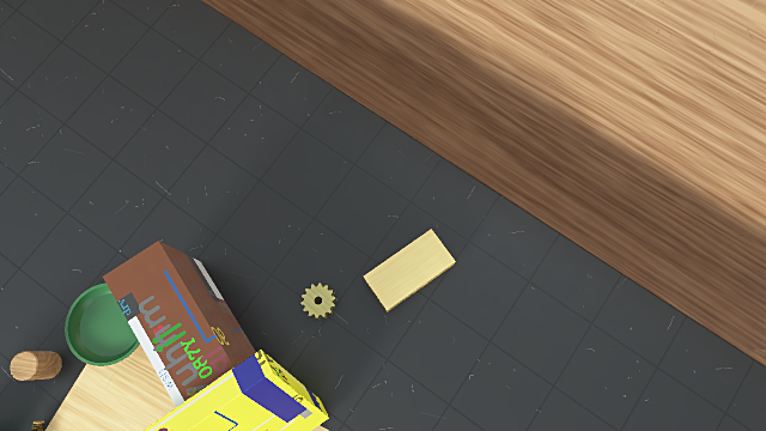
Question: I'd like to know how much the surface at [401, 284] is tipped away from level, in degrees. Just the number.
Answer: 0

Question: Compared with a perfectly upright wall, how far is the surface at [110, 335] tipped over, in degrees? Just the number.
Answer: 90

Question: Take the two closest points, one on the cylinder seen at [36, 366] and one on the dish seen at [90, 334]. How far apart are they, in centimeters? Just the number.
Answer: 1.3

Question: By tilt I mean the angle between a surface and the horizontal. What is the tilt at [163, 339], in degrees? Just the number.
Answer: 0

